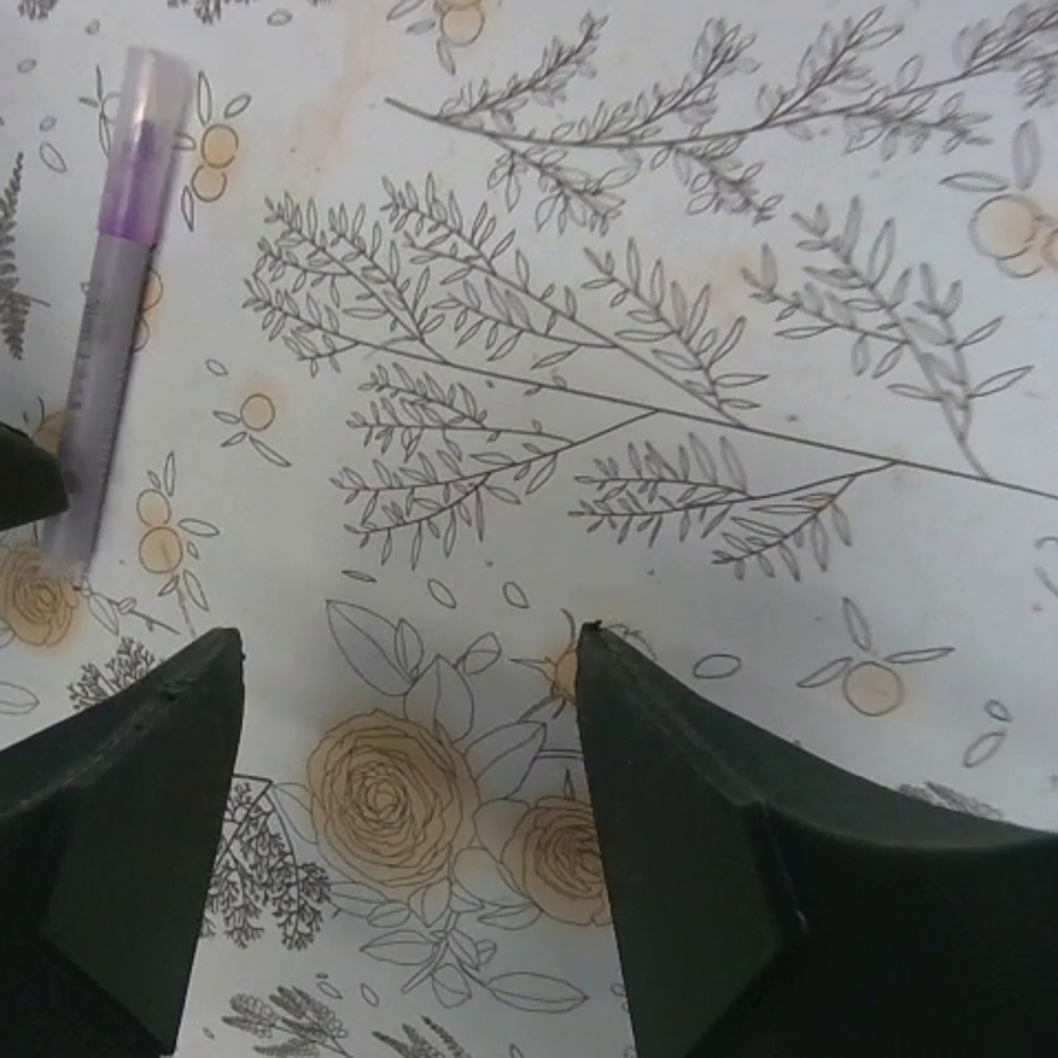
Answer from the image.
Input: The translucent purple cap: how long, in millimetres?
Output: Approximately 41 millimeters.
